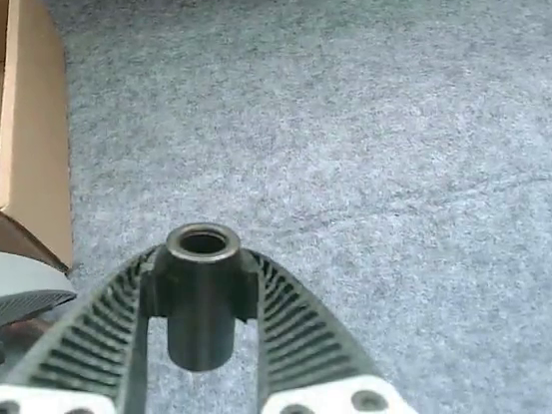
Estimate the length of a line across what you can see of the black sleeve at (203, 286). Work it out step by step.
True size ≈ 3.8 cm
Edges: (202, 223), (206, 370)
Size in pixels = √((206 - 202)² + (370 - 223)²) = 147 px
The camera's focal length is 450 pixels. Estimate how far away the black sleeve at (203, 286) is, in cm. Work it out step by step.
Depth = focal length × true size / size in pixels = 450 × 3.8 / 147 = 11.6 cm
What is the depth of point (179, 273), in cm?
10.8
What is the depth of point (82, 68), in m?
0.32
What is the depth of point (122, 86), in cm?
30.7
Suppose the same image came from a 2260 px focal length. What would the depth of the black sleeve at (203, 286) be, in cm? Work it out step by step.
Depth = focal length × true size / size in pixels = 2260 × 3.8 / 147 = 58.4 cm
